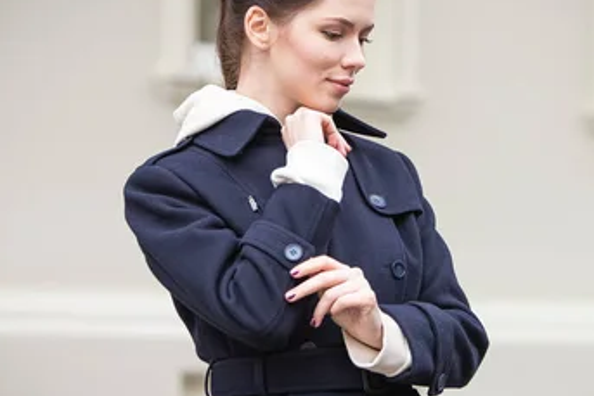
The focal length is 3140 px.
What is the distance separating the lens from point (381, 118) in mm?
11128

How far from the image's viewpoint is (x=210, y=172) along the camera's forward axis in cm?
476

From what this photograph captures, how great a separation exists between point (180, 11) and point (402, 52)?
3.46 feet

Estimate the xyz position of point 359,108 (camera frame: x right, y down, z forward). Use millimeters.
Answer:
(218, -315, 10971)

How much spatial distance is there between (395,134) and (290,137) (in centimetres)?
641

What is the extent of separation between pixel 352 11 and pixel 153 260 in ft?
1.68

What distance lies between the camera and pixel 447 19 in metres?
11.4

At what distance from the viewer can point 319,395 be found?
4.69 m

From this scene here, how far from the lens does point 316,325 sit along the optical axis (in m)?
4.50

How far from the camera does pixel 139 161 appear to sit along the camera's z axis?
405 inches

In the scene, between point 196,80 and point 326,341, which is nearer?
point 326,341

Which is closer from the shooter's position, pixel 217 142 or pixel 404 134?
pixel 217 142

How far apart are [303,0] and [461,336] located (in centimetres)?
58

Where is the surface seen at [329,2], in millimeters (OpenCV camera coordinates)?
(51, -302, 4837)

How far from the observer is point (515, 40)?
38.5 ft

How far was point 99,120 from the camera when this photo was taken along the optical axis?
10.2 meters

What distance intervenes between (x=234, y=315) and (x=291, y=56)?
574 millimetres

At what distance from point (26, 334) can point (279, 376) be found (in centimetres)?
516

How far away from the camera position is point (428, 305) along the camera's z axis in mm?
4837

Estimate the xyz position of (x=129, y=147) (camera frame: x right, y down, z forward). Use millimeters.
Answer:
(-550, -164, 10292)
